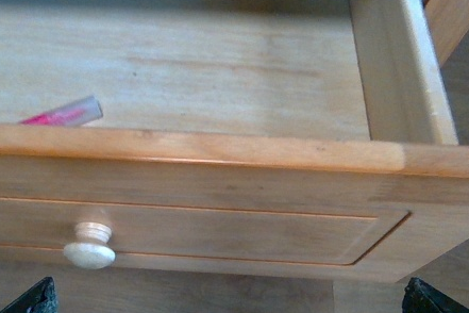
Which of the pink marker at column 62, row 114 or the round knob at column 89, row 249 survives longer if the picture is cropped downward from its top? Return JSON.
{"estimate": "the round knob"}
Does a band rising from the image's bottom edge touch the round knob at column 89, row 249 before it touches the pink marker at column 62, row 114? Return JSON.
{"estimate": "yes"}
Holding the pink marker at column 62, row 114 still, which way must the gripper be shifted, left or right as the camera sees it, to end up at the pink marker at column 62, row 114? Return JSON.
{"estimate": "left"}
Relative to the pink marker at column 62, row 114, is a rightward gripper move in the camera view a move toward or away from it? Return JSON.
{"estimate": "away from"}
